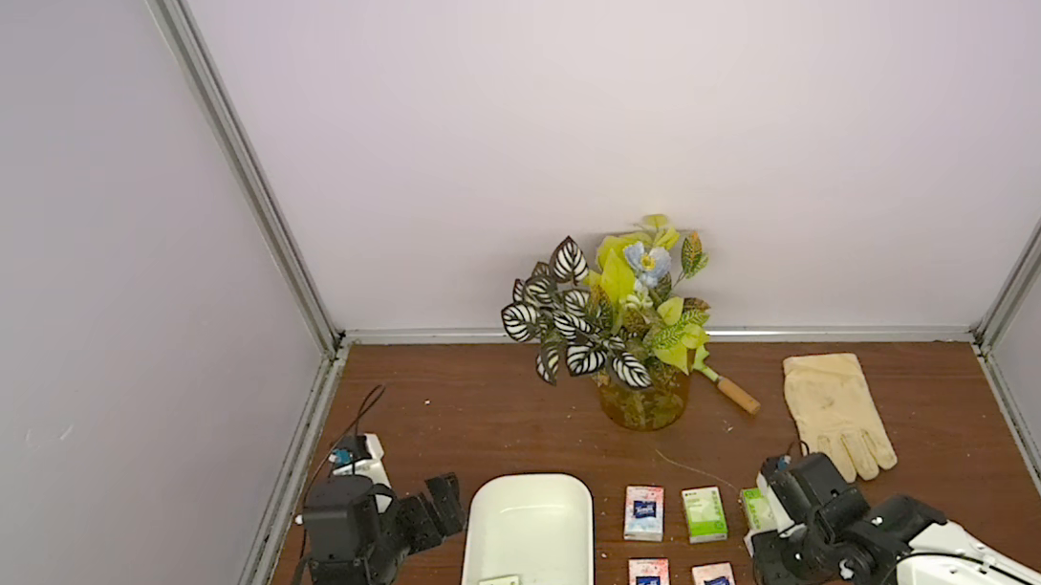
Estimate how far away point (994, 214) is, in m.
1.076
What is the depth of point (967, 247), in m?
1.132
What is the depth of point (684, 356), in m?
0.938
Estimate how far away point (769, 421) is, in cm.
112.3
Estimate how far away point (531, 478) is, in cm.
97.1
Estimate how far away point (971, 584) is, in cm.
52.6
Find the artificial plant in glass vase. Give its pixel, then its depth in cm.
(622, 316), 94.5 cm
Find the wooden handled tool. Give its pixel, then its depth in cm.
(739, 398), 112.9 cm
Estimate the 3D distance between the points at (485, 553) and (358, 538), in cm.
35.6
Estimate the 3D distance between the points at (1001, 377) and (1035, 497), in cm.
28.8
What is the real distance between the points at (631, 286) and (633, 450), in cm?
27.1
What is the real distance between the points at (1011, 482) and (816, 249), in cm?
46.8
